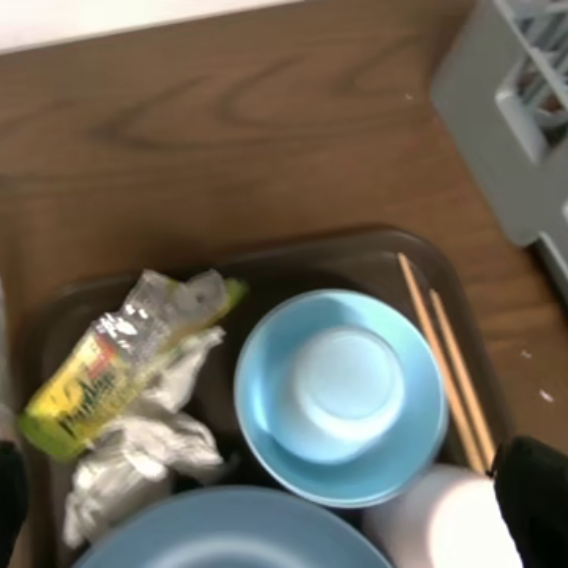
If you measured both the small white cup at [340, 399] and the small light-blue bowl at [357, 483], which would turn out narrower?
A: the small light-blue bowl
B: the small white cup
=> B
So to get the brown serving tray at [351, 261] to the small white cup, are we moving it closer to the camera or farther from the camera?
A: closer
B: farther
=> A
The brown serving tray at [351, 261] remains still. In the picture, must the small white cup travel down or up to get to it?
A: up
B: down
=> A
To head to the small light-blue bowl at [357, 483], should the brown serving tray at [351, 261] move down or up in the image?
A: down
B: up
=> A
